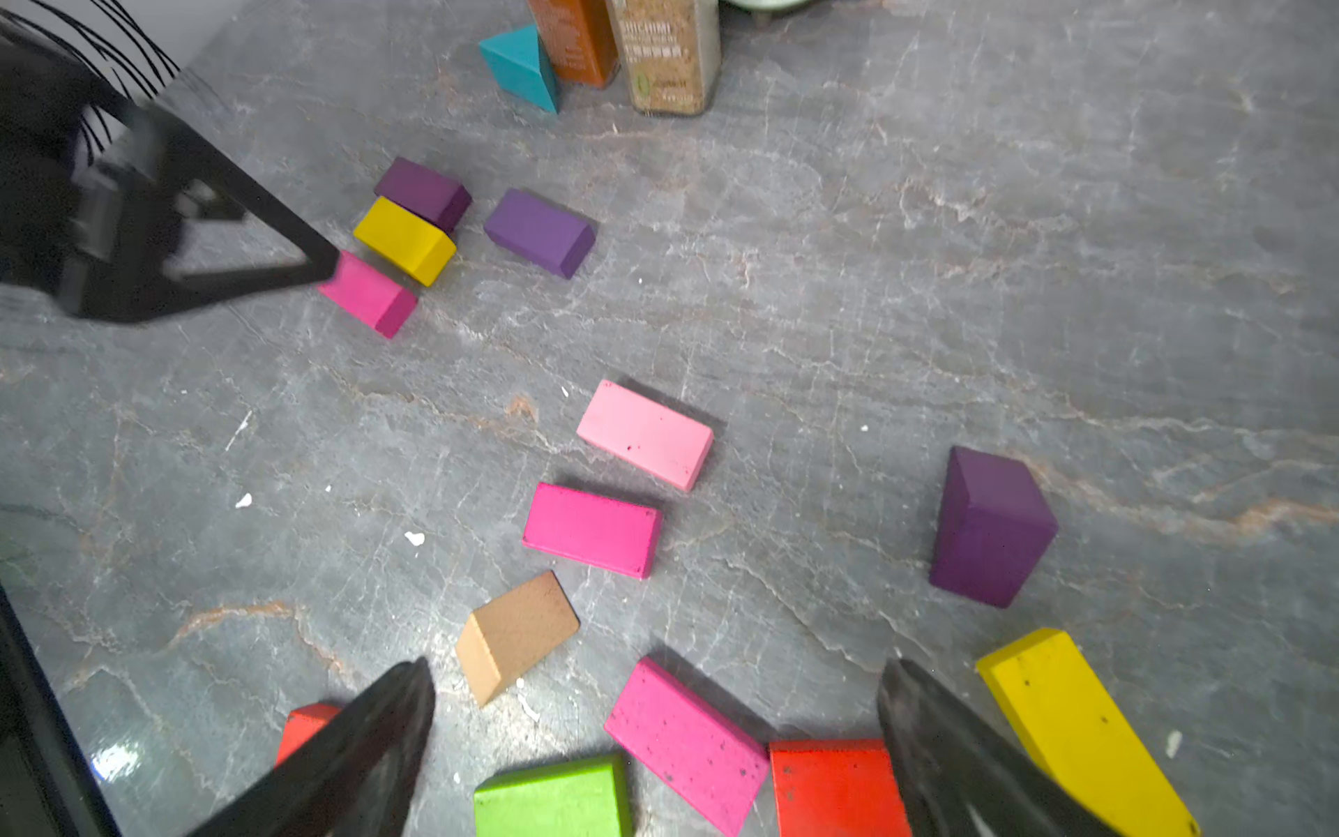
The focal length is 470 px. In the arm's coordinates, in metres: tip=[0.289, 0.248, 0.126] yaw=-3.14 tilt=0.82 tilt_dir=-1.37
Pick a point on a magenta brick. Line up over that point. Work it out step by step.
Magenta brick: pixel (685, 743)
Where the gripper would land: (712, 635)
Offset right in the picture ≈ -0.010 m
Offset up in the picture ≈ -0.035 m
Picture right, in the arm's axes = (cos(yaw), sin(yaw)) = (cos(-3.14), sin(-3.14)) = (-1.000, -0.002)
Picture up, in the arm's axes = (-sin(yaw), cos(yaw)) = (0.002, -1.000)
Move = offset right * picture right + offset up * picture up = -0.010 * (-1.000, -0.002) + (-0.035) * (0.002, -1.000) = (0.010, 0.035) m
Target = tip + move = (0.289, 0.248) + (0.010, 0.035) = (0.299, 0.283) m
Length of the move = sqrt(0.010^2 + 0.035^2) = 0.036 m
Lined up before moving (within 0.02 m)? 0.036 >= 0.02, so no
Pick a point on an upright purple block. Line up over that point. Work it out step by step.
Upright purple block: pixel (988, 524)
Where the gripper would land: (712, 635)
Offset right in the picture ≈ 0.106 m
Offset up in the picture ≈ 0.040 m
Picture right, in the arm's axes = (cos(yaw), sin(yaw)) = (cos(-3.14), sin(-3.14)) = (-1.000, -0.002)
Picture up, in the arm's axes = (-sin(yaw), cos(yaw)) = (0.002, -1.000)
Move = offset right * picture right + offset up * picture up = 0.106 * (-1.000, -0.002) + 0.040 * (0.002, -1.000) = (-0.106, -0.040) m
Target = tip + move = (0.289, 0.248) + (-0.106, -0.040) = (0.183, 0.208) m
Length of the move = sqrt((-0.106)^2 + (-0.040)^2) = 0.113 m
Lined up before moving (within 0.02 m)? 0.113 >= 0.02, so no
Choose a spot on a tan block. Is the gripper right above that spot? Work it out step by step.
Tan block: pixel (519, 635)
Where the gripper would land: (712, 635)
Offset right in the picture ≈ -0.080 m
Offset up in the picture ≈ -0.001 m
Picture right, in the arm's axes = (cos(yaw), sin(yaw)) = (cos(-3.14), sin(-3.14)) = (-1.000, -0.002)
Picture up, in the arm's axes = (-sin(yaw), cos(yaw)) = (0.002, -1.000)
Move = offset right * picture right + offset up * picture up = -0.080 * (-1.000, -0.002) + (-0.001) * (0.002, -1.000) = (0.080, 0.001) m
Target = tip + move = (0.289, 0.248) + (0.080, 0.001) = (0.369, 0.249) m
Length of the move = sqrt(0.080^2 + 0.001^2) = 0.080 m
Lined up (within 0.02 m)? 0.080 >= 0.02, so no
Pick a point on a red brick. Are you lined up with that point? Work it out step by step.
Red brick: pixel (832, 787)
Where the gripper would land: (712, 635)
Offset right in the picture ≈ 0.043 m
Offset up in the picture ≈ -0.045 m
Picture right, in the arm's axes = (cos(yaw), sin(yaw)) = (cos(-3.14), sin(-3.14)) = (-1.000, -0.002)
Picture up, in the arm's axes = (-sin(yaw), cos(yaw)) = (0.002, -1.000)
Move = offset right * picture right + offset up * picture up = 0.043 * (-1.000, -0.002) + (-0.045) * (0.002, -1.000) = (-0.043, 0.045) m
Target = tip + move = (0.289, 0.248) + (-0.043, 0.045) = (0.246, 0.293) m
Length of the move = sqrt((-0.043)^2 + 0.045^2) = 0.062 m
Lined up (within 0.02 m)? 0.062 >= 0.02, so no
